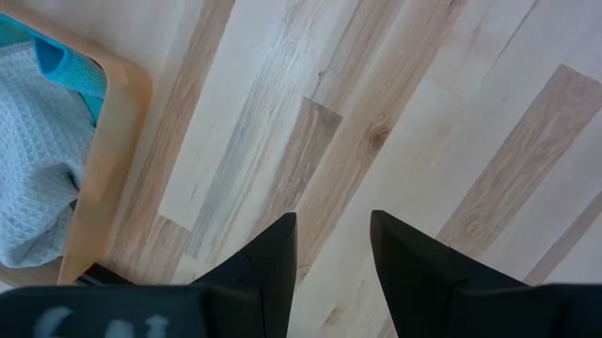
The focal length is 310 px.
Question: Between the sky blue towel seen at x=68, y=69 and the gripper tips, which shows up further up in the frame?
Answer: the sky blue towel seen at x=68, y=69

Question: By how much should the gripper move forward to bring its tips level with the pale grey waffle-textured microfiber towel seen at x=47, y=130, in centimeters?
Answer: about 15.1 cm

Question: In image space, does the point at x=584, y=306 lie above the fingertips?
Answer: no

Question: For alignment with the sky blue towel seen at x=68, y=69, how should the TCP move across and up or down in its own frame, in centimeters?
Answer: left 19.2 cm / up 5.1 cm

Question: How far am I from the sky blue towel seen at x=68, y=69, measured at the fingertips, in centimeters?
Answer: about 24.8 cm

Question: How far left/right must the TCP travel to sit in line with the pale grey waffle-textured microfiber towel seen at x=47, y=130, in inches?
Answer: left 8.8 in

